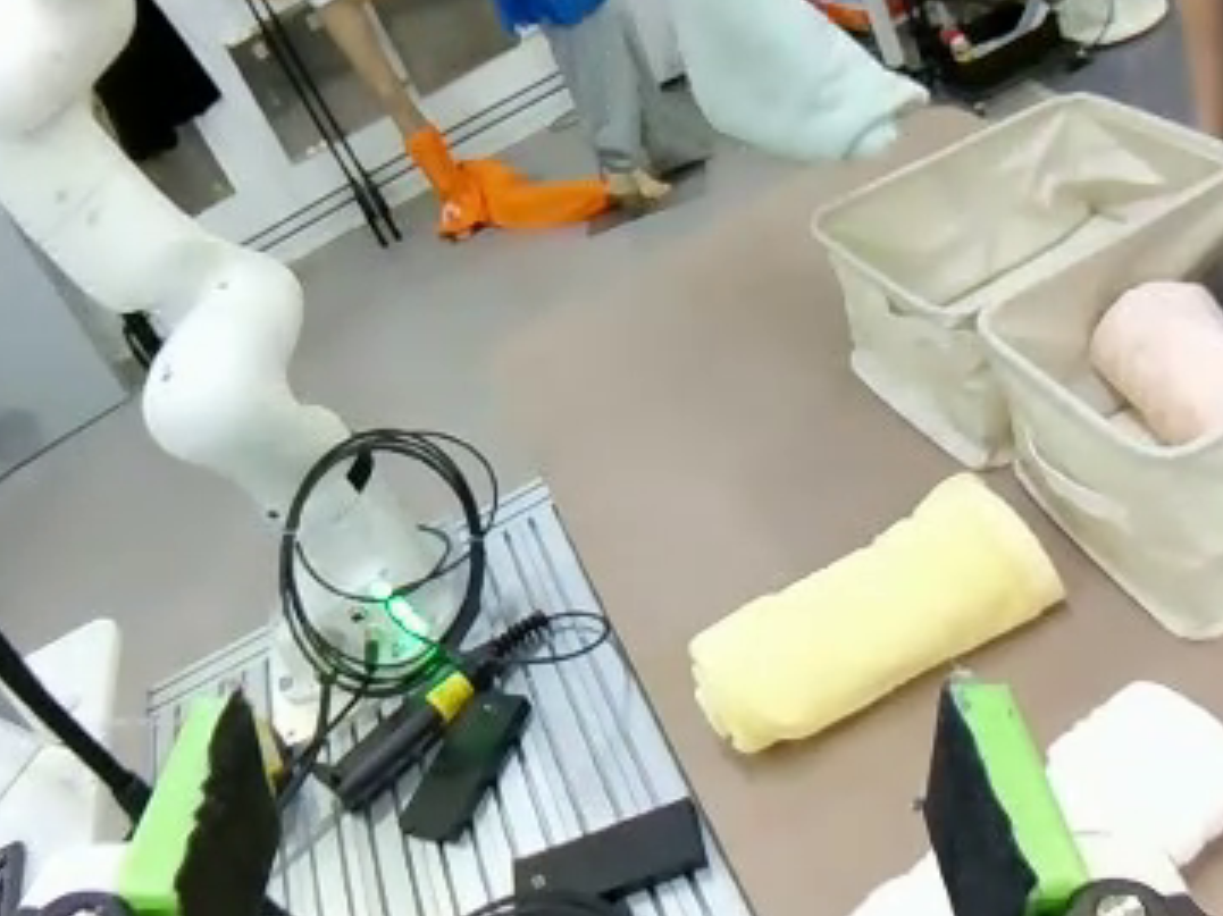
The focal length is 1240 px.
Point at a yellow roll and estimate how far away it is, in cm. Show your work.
Pixel: (955, 577)
Opposite edges: (713, 720), (1023, 528)
Size in pixels = √((1023 - 713)² + (720 - 528)²) = 365 px
Real size ≈ 21.4 cm
Distance = focal length · real size / size in pixels = 1240 · 21.4 / 365 = 72.7 cm
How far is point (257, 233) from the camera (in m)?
4.328
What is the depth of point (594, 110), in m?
3.644
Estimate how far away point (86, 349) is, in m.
4.156
